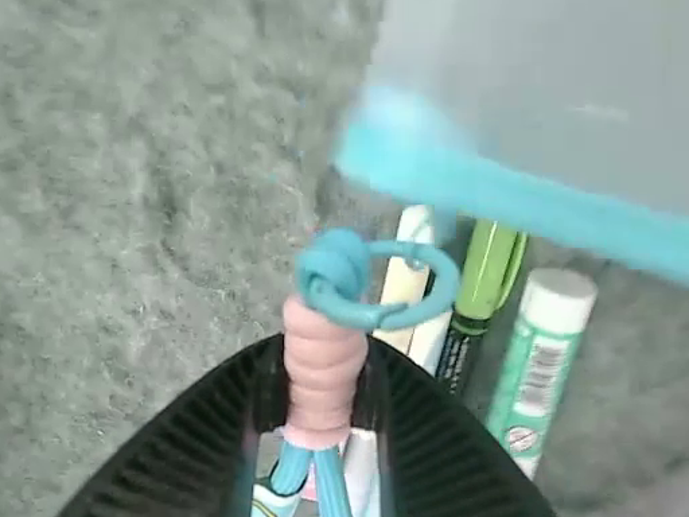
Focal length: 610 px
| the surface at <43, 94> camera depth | 17 cm |
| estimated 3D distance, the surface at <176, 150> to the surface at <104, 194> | 3 cm |
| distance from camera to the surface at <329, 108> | 16 cm |
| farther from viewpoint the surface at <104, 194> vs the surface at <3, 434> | The surface at <3, 434> |
